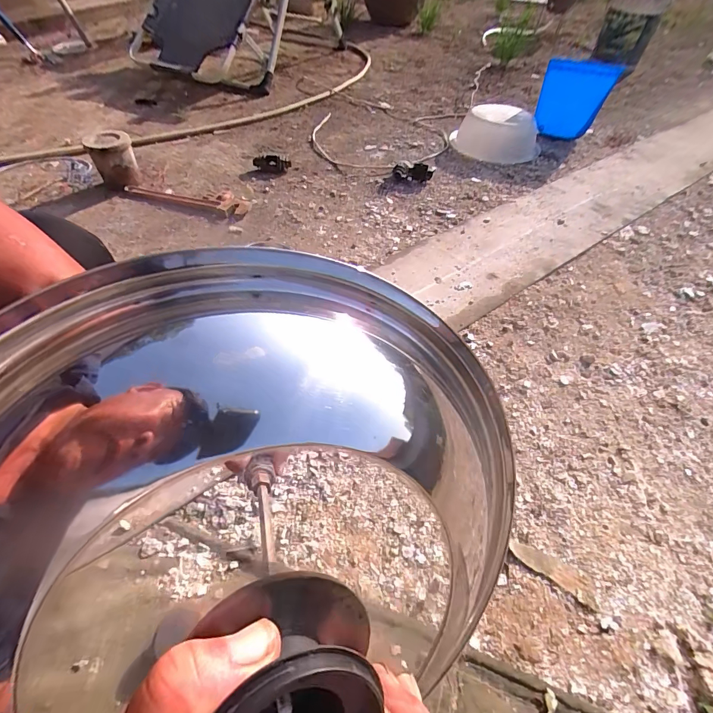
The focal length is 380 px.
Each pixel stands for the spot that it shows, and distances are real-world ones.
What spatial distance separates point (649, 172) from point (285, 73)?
1.968 meters

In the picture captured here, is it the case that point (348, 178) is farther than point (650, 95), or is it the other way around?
point (650, 95)

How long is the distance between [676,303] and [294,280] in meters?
1.041

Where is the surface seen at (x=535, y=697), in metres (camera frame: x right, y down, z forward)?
(0.214, 0.406, 0.452)

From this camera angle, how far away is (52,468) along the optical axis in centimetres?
16.1

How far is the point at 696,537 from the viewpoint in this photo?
1.873ft

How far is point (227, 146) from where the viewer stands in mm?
1555

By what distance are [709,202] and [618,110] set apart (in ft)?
1.975

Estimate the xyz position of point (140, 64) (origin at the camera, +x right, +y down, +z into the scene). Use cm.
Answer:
(-117.9, -159.6, 207.4)

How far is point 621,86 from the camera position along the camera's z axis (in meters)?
1.569

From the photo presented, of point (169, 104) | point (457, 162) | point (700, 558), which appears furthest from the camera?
point (169, 104)

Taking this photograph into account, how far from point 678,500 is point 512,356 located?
1.154 ft

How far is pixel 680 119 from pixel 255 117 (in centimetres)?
167.5

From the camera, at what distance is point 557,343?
0.811 m

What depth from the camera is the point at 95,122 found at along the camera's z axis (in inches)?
66.03

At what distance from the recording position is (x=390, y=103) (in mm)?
1726

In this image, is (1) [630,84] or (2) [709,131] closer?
(2) [709,131]

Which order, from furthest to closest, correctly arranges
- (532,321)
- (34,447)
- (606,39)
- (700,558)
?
(606,39) → (532,321) → (700,558) → (34,447)

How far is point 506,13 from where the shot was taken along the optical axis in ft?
6.250

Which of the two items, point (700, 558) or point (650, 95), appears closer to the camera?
point (700, 558)

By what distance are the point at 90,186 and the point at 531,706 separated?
1.721 meters

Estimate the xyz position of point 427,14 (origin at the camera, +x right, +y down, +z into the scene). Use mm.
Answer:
(369, -1772, 1966)

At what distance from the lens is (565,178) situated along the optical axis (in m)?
1.222
